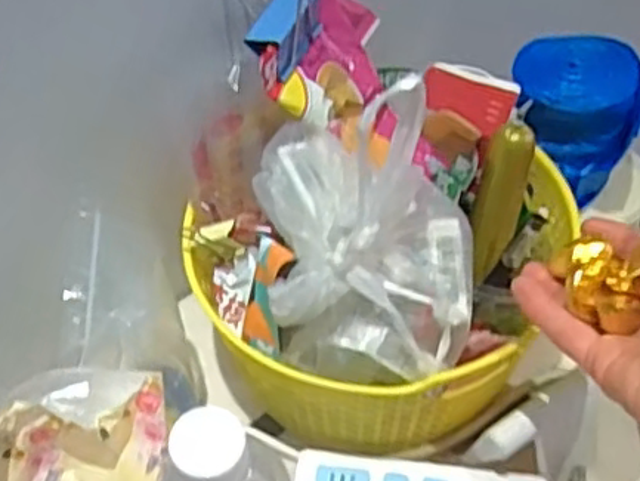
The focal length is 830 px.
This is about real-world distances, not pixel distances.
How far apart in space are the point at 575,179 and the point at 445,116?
11.3 cm

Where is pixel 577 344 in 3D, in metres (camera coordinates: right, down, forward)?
(0.121, 0.049, 0.401)

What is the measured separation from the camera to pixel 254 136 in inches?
22.30

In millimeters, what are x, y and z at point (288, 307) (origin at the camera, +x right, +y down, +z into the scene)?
(-17, 35, 439)

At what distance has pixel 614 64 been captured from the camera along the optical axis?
0.571 m

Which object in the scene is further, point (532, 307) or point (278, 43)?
point (278, 43)

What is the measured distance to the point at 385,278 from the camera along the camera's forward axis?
0.446 metres

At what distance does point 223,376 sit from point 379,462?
13.9 cm

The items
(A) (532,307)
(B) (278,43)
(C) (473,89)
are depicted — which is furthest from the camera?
(C) (473,89)

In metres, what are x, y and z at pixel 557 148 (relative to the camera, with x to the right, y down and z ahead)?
(0.159, -0.061, 0.579)

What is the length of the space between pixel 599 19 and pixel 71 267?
2.506 ft

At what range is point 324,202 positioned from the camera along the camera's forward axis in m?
0.451

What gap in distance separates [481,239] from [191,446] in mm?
263

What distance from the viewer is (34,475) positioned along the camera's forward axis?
17.28 inches

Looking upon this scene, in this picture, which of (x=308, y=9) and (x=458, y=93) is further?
(x=458, y=93)

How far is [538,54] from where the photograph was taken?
0.582m

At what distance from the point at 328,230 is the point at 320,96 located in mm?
101

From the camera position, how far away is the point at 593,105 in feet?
1.817

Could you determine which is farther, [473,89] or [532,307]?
[473,89]

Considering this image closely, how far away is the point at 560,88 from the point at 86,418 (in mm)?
365

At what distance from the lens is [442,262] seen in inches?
18.23

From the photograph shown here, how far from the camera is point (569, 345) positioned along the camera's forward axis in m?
0.402

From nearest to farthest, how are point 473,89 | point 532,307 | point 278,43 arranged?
point 532,307
point 278,43
point 473,89
